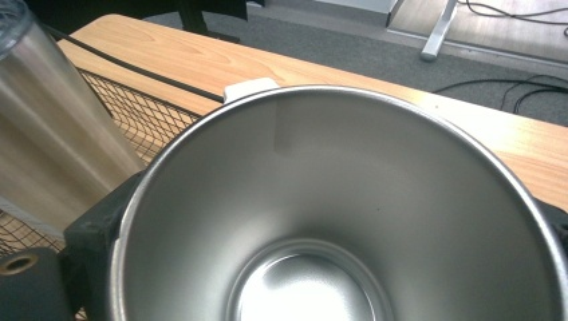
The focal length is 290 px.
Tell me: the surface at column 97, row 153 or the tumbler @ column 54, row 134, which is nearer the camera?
the tumbler @ column 54, row 134

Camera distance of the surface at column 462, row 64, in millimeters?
roughly 1393 mm

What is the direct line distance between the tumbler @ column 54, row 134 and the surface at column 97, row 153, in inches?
roughly 1.2 in

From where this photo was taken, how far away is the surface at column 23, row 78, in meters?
roughly 0.137 m

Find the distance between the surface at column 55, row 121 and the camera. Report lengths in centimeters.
roughly 15.7 cm

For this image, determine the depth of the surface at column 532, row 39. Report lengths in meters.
roughly 1.475 m

